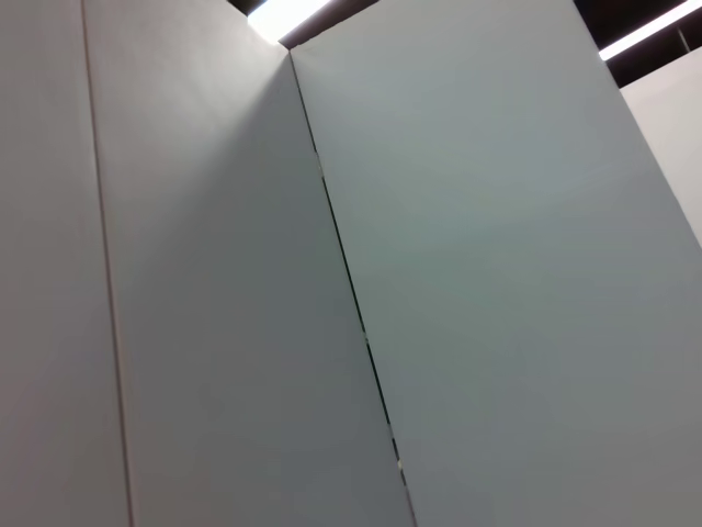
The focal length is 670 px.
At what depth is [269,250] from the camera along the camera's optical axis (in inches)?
30.33

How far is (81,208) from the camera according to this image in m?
0.55

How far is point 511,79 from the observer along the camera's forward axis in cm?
88.9

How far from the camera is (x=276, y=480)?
2.008 feet

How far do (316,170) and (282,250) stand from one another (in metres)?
0.22

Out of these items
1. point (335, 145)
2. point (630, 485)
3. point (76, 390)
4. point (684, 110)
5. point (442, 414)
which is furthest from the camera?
point (684, 110)

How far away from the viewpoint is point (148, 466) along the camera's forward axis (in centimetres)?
49.8

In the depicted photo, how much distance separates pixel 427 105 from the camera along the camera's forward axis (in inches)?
36.84

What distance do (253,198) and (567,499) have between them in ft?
1.58

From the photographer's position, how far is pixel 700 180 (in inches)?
114.18

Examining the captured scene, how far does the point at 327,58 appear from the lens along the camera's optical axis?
1.04 meters

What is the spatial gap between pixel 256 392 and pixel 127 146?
10.30 inches

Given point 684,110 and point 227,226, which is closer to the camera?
point 227,226

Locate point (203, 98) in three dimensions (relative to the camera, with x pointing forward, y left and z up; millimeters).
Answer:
(781, 163, 196)

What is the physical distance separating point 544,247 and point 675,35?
4.03m

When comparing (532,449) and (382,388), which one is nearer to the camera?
(532,449)

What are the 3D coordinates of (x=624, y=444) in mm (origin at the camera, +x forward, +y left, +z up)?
(716, -298, -189)

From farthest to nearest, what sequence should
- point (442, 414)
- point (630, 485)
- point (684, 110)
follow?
point (684, 110) → point (442, 414) → point (630, 485)

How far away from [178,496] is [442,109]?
2.057ft

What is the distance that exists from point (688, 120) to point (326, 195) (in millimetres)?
2609

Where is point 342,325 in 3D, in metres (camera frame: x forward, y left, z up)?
(0.846, 0.001, -0.075)

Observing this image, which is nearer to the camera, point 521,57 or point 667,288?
point 667,288

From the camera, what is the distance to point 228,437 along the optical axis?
58.2 cm
